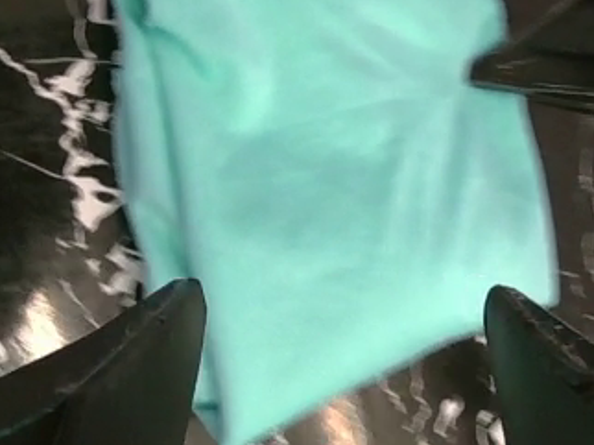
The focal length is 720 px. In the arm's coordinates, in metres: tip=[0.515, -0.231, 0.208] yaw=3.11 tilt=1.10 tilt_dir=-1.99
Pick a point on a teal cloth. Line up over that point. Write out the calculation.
Teal cloth: at (316, 165)
Spot straight below the gripper: (79, 289)
Error right in the picture: about 0.093 m
Error up in the picture: about 0.058 m
Picture right, in the arm's axes = (cos(yaw), sin(yaw)) = (cos(3.11), sin(3.11)) = (-1.000, 0.032)
Picture up, in the arm's axes = (-sin(yaw), cos(yaw)) = (-0.032, -1.000)
Move = error right * picture right + error up * picture up = 0.093 * (-1.000, 0.032) + 0.058 * (-0.032, -1.000) = (-0.095, -0.055) m
Target = tip + move = (0.515, -0.231) + (-0.095, -0.055) = (0.420, -0.286) m
Length of the move = sqrt((-0.095)^2 + (-0.055)^2) = 0.110 m
Already lined up (within 0.02 m)? 0.110 >= 0.02, so no
